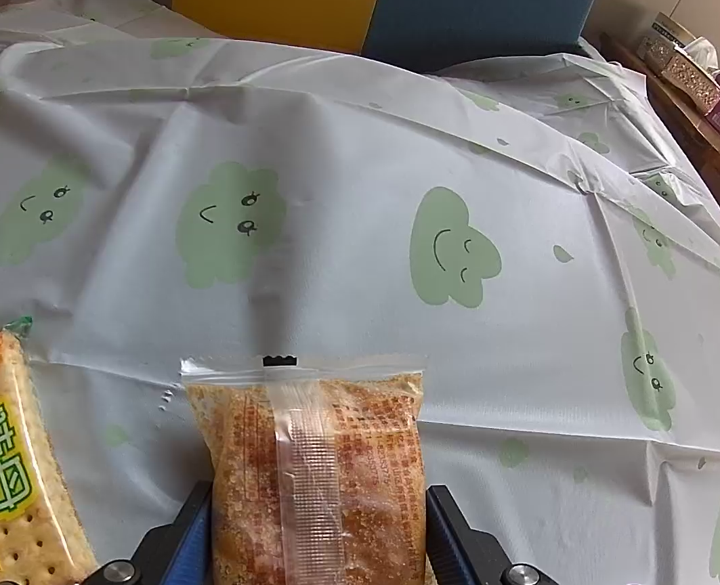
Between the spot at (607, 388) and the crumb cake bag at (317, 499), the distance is 14.5 cm.
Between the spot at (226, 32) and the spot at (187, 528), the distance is 81.4 cm.
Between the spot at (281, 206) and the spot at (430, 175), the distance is 8.1 cm.
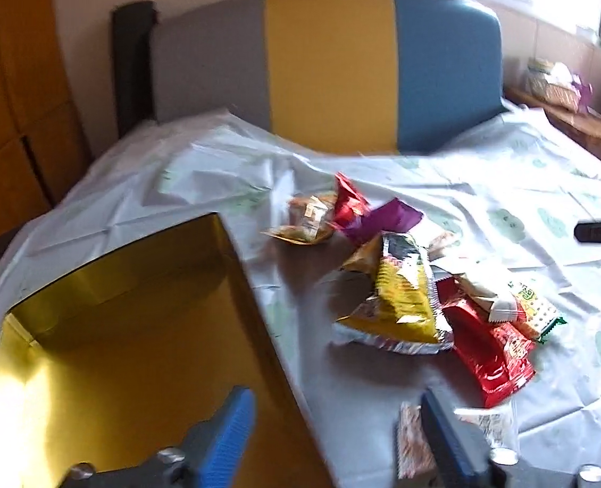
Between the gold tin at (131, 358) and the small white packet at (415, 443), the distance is 23.4 cm.
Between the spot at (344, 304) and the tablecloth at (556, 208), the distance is 38.4 cm.
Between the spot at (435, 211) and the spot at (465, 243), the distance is 6.2 cm.
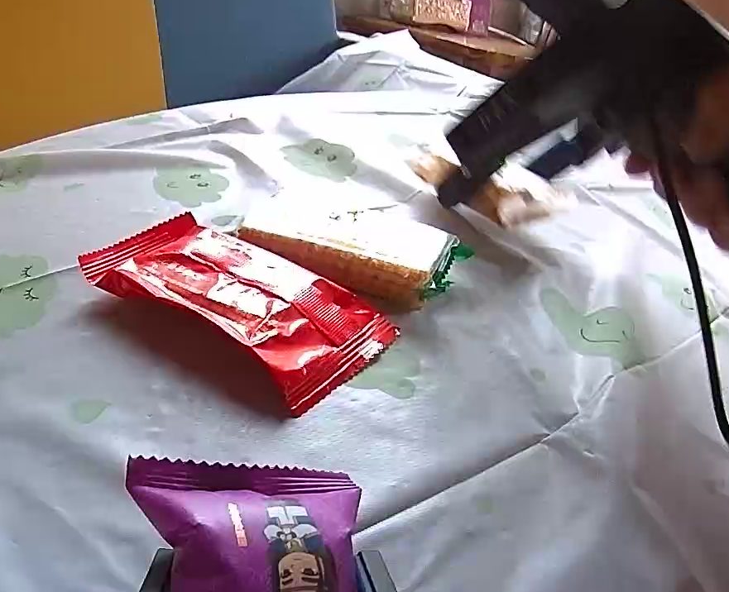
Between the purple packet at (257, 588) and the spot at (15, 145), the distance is 94.7 cm.
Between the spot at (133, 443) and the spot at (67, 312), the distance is 7.9 cm.
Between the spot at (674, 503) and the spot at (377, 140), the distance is 32.5 cm.
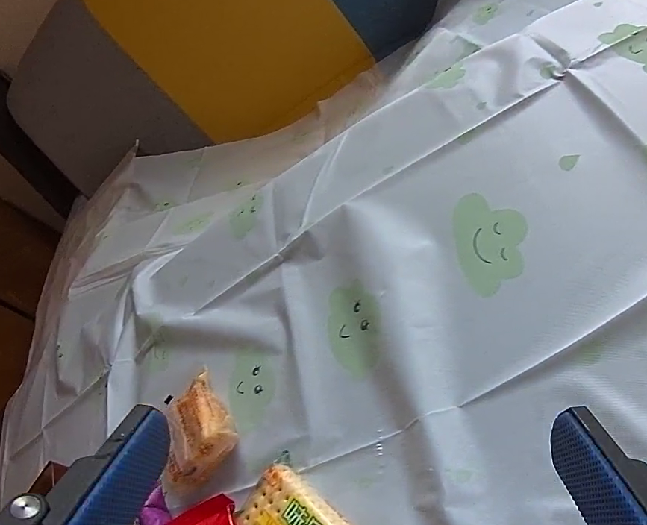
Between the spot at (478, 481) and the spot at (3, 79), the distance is 136.9 cm.
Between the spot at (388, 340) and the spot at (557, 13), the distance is 29.1 cm.
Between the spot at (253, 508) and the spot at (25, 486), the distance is 52.7 cm.
